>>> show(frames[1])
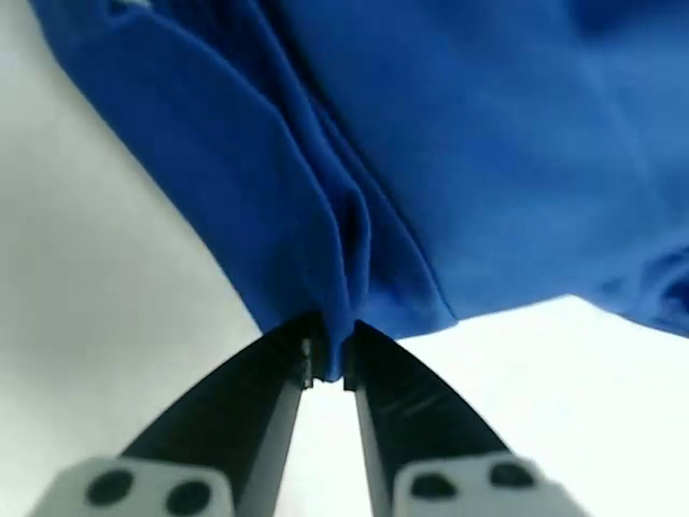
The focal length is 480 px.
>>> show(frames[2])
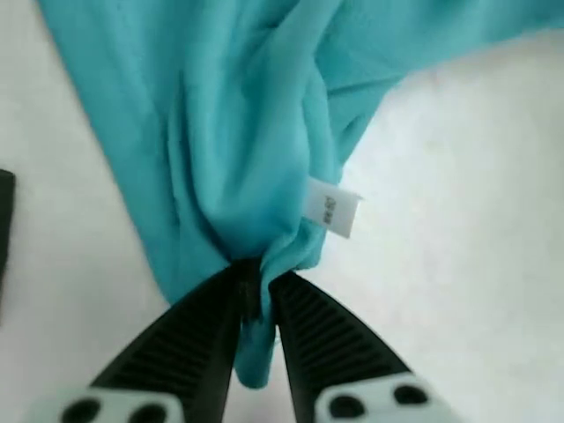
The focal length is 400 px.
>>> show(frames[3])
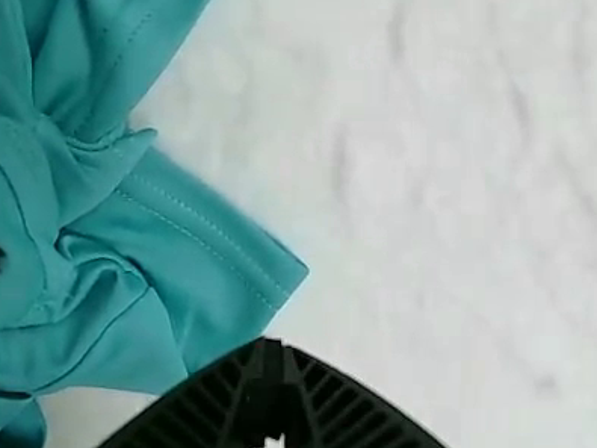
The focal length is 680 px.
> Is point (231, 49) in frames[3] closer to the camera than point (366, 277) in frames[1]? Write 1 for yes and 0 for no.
0
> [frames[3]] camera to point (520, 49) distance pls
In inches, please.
Around 7.8 inches.
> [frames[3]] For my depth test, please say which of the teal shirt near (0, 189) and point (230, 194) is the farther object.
Point (230, 194).
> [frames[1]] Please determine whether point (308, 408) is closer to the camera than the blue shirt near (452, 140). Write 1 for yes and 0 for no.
0
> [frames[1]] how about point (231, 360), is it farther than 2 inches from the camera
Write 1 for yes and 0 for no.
1
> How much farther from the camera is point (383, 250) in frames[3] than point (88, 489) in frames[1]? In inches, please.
5.5 inches.
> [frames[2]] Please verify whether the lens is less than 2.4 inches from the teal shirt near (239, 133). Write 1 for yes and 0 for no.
0
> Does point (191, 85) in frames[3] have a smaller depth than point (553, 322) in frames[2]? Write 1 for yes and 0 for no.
0
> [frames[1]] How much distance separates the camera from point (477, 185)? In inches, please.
Around 5.1 inches.
